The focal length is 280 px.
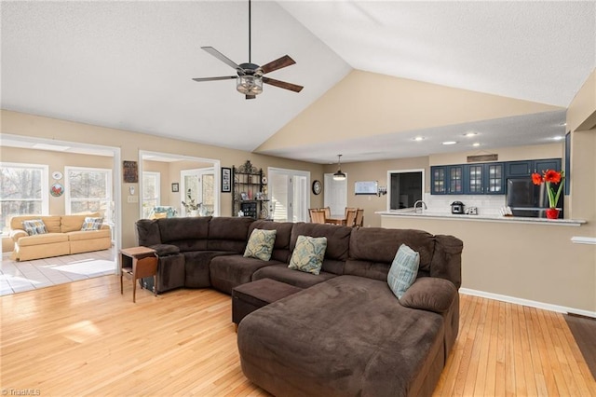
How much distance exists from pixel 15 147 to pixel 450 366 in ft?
29.3

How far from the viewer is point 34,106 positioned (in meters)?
3.79

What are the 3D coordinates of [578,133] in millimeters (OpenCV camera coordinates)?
(3164, -729, 3176)

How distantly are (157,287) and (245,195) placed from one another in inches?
132

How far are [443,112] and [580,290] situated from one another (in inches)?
105

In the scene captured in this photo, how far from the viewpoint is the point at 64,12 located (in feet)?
8.77

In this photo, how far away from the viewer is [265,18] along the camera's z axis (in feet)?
11.1

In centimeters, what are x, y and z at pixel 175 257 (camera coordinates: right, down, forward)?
(-170, 82, 392)

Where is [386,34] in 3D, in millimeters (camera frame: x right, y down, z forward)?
(850, -1571, 2693)

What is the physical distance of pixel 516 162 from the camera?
230 inches

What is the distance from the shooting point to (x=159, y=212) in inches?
312

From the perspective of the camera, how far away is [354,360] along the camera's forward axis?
4.97 feet

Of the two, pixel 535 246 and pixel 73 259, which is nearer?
pixel 535 246

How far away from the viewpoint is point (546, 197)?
5.12 meters

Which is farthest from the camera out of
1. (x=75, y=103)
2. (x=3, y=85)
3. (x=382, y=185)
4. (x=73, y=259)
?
(x=382, y=185)

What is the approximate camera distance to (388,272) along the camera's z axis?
2.77m

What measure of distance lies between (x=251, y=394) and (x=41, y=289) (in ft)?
13.0

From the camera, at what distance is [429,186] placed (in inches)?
284

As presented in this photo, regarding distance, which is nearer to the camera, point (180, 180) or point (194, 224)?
point (194, 224)

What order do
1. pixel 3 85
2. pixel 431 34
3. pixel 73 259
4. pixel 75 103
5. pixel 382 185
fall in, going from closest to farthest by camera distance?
pixel 431 34 < pixel 3 85 < pixel 75 103 < pixel 73 259 < pixel 382 185

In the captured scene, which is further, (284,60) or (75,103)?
(75,103)

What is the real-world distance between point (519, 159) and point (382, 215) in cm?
360

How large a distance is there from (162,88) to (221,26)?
4.39ft
